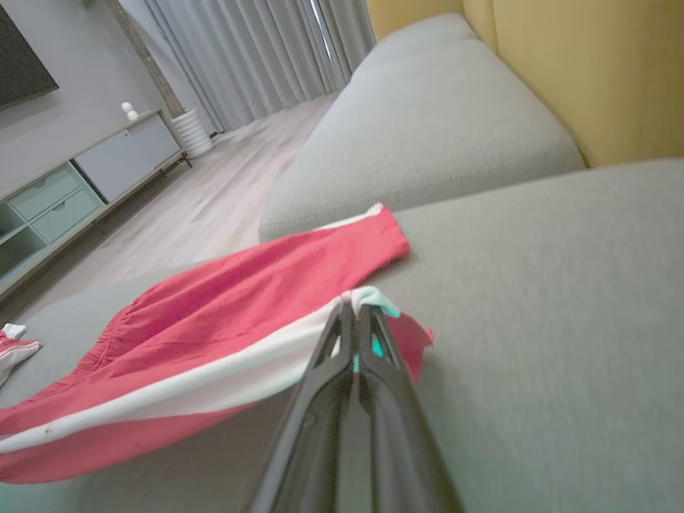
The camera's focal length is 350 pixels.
Relative to the camera, is pixel (402, 18) farther off than pixel (447, 355)? Answer yes or no.

Yes

Relative to the camera, is pixel (28, 24) farther off than pixel (123, 40)? Answer yes or no.

No

Relative to the camera, is pixel (192, 184) farther off than pixel (21, 282)? Answer yes or no.

Yes

